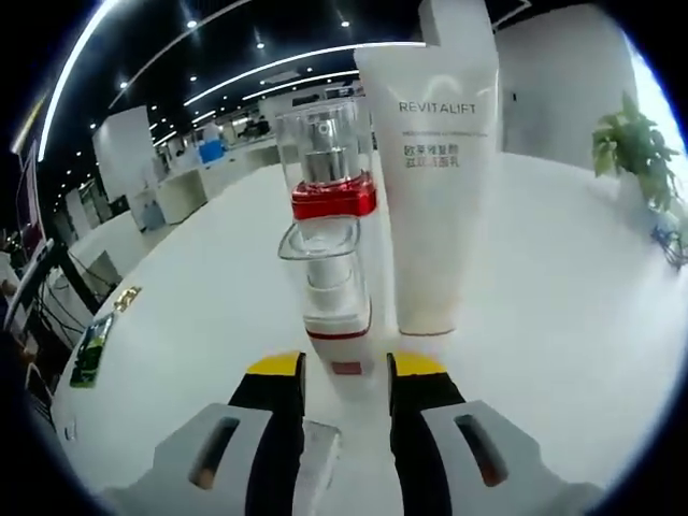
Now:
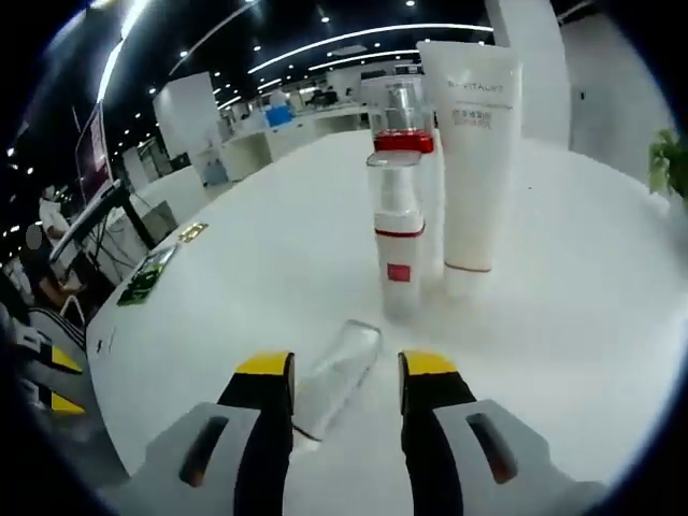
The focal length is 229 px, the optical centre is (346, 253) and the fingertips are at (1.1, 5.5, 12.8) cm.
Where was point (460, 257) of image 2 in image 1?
[420, 324]
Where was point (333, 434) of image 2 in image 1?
out of view
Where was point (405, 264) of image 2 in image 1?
[353, 361]
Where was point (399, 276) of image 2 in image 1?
[347, 371]
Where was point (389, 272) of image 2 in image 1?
[334, 368]
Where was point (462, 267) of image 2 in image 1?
[424, 333]
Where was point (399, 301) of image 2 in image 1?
[353, 388]
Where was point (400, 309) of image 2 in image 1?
[355, 395]
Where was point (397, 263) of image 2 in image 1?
[342, 361]
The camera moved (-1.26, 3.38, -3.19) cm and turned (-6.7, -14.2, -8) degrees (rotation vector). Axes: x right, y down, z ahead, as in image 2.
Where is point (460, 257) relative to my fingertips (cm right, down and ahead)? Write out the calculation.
Same point in image 1: (420, 324)
Lens distortion: too large to triangulate
Estimated depth ≈ 15.1 cm
Right of the camera ≈ 8.3 cm
Down from the camera ≈ 0.3 cm
Offset = (right, down, depth) − fingertips = (8.3, 0.3, 15.1) − (1.1, 5.5, 12.8) = (7.2, -5.2, 2.3) cm
Is that point where the fingertips would close? no
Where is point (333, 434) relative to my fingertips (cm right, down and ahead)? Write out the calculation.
Same point in image 1: out of view, so can't triangulate
Estimated depth ≈ 10.8 cm
Right of the camera ≈ -0.8 cm
Down from the camera ≈ 11.2 cm
Offset = (right, down, depth) − fingertips = (-0.8, 11.2, 10.8) − (1.1, 5.5, 12.8) = (-1.9, 5.7, -2.0) cm
Is that point where the fingertips would close? no
